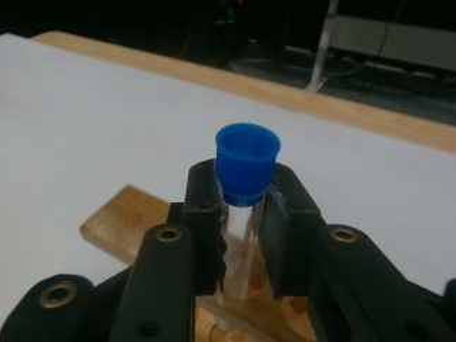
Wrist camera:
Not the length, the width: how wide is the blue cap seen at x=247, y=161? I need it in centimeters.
1.3cm
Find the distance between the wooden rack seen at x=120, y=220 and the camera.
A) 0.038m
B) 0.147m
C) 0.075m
B) 0.147m
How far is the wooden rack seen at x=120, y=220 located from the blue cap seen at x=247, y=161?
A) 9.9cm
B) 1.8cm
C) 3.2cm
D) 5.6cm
A) 9.9cm
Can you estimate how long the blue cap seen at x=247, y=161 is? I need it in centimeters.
2.0cm
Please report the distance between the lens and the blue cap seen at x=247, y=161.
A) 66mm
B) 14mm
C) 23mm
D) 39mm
A) 66mm
